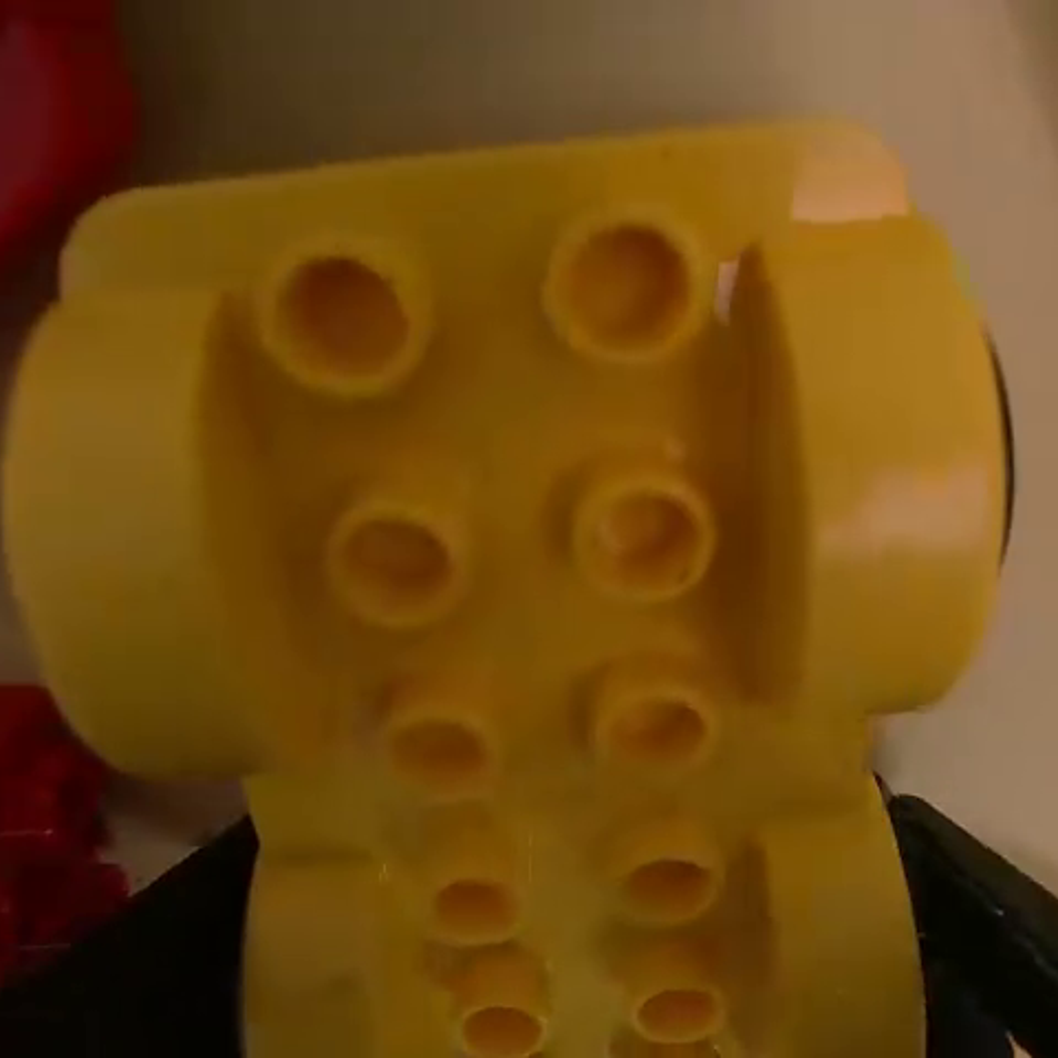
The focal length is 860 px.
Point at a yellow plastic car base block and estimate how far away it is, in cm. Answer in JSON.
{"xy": [468, 527], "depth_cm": 5.7}
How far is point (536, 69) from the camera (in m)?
0.063
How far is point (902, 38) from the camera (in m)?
0.063
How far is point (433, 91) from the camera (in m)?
0.064
